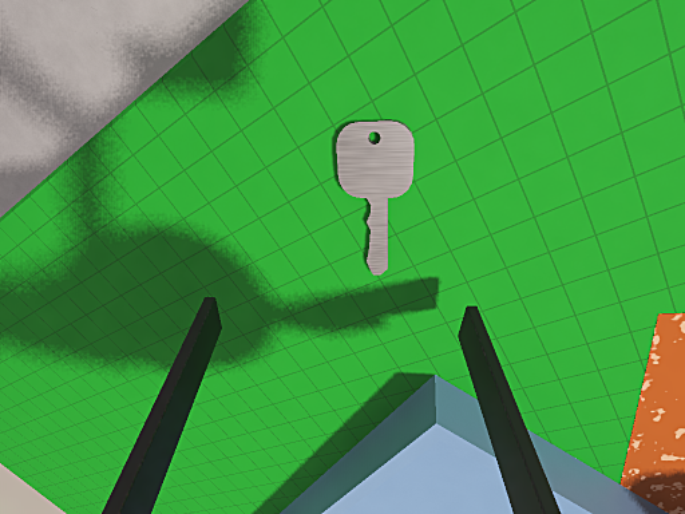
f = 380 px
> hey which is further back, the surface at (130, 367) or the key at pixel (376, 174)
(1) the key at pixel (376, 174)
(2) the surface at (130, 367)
2
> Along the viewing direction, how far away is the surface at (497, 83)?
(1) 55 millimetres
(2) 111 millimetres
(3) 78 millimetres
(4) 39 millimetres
2
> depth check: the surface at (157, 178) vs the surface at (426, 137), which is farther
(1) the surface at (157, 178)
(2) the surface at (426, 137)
1
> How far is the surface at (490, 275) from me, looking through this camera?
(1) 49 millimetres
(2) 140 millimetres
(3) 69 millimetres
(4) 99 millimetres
2
